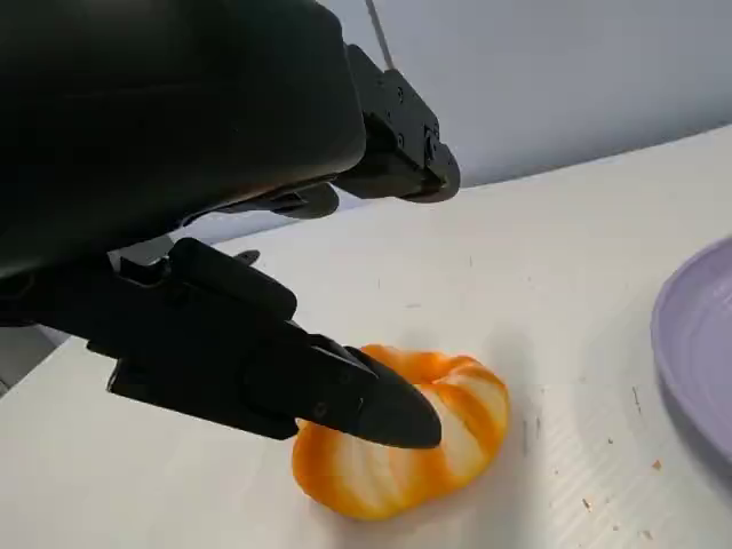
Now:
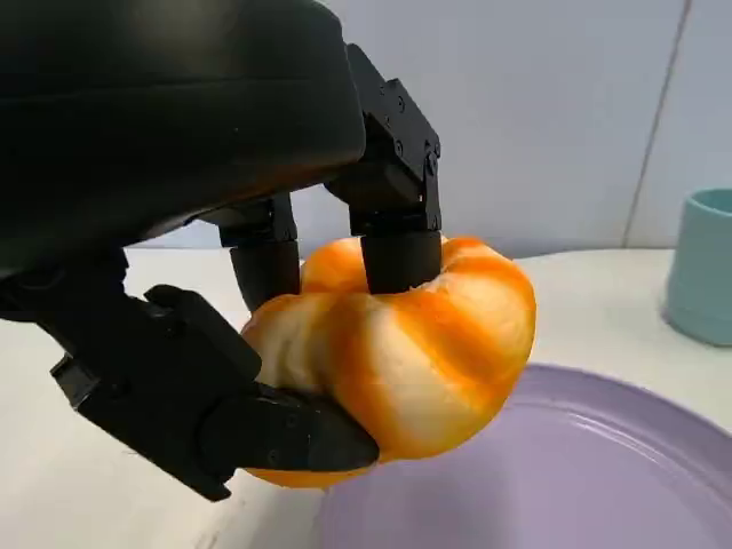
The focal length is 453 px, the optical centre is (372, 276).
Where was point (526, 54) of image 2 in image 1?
out of view
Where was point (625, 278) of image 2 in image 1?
out of view
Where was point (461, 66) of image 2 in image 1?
out of view
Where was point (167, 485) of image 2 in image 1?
hidden
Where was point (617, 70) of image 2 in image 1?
out of view
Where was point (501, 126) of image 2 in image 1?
out of view
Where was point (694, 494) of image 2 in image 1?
out of view
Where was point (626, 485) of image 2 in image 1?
out of view
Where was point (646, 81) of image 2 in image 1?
out of view
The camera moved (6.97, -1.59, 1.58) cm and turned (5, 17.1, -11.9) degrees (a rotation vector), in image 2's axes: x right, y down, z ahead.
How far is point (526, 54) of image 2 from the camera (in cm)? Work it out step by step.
Match in image 1: out of view, so can't triangulate
Depth ≈ 38.5 cm
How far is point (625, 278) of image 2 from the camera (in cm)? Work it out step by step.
Match in image 1: out of view, so can't triangulate
Depth ≈ 42.2 cm
